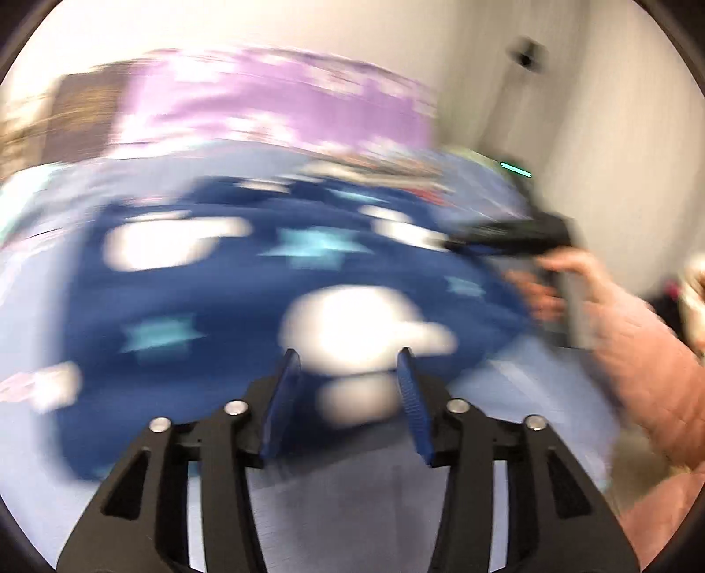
Does the spot at (287, 134) or the spot at (271, 147) sit farther from the camera?
a. the spot at (287, 134)
b. the spot at (271, 147)
Answer:
a. the spot at (287, 134)
Does the spot at (180, 95) or the spot at (410, 478) sit farther from the camera?
a. the spot at (410, 478)
b. the spot at (180, 95)
Answer:
b. the spot at (180, 95)
Does the spot at (529, 342) or the spot at (432, 65) sit farther from the camera?
a. the spot at (432, 65)
b. the spot at (529, 342)
Answer:
a. the spot at (432, 65)
Could you work out the distance between the spot at (245, 63) and the spot at (432, 65)?
a. 1138mm
b. 562mm
Answer:
a. 1138mm
How far is the spot at (529, 342) located from the spot at (410, 478)?
a. 143mm
b. 92mm
c. 59mm
d. 223mm
Answer:
d. 223mm
From where this photo was taken, how far away is the spot at (245, 63)?
a. 793mm
b. 386mm
c. 187mm
d. 91mm
Answer:
a. 793mm
